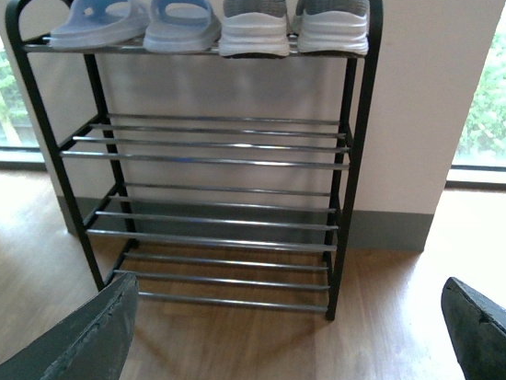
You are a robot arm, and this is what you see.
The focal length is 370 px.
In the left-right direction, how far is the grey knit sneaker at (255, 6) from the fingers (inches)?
0.6 in to the left
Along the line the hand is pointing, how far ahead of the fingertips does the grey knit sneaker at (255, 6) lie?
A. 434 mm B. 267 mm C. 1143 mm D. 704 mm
A. 434 mm
